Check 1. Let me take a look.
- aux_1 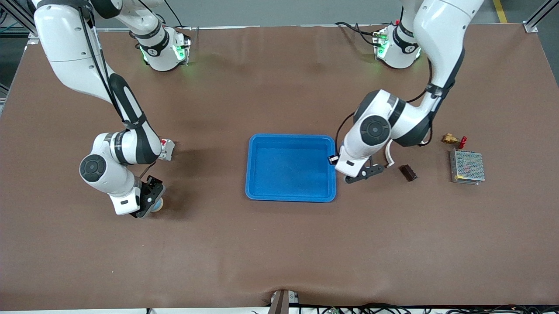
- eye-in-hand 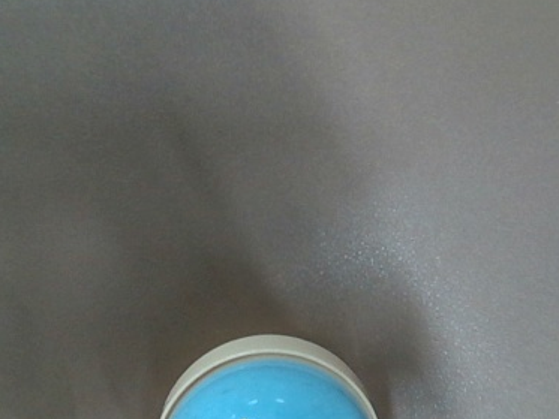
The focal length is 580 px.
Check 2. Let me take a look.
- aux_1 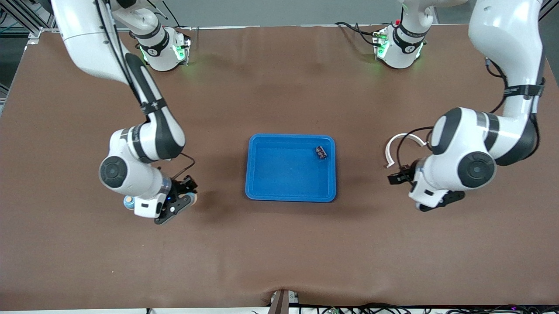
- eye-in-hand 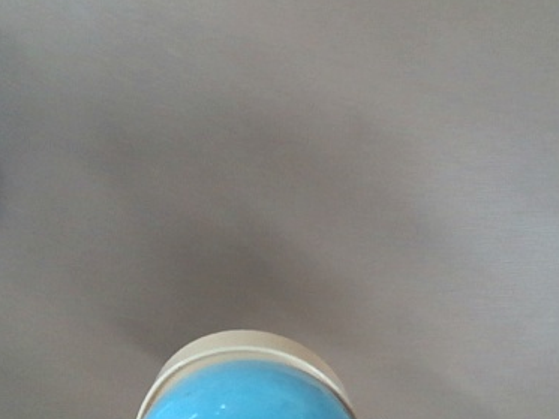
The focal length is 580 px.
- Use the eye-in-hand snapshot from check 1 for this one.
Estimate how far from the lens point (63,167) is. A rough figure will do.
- Somewhere near 16 cm.
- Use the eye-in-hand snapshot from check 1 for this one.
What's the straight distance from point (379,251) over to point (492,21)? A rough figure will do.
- Straight line: 7 cm.
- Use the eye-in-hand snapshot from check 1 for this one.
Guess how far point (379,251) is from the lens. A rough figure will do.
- It's about 16 cm away.
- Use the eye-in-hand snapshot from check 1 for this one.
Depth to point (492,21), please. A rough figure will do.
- 16 cm.
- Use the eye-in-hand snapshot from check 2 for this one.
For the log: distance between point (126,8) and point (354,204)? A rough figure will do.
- It's about 13 cm.
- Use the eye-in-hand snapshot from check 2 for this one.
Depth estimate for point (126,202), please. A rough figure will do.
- It's about 26 cm away.
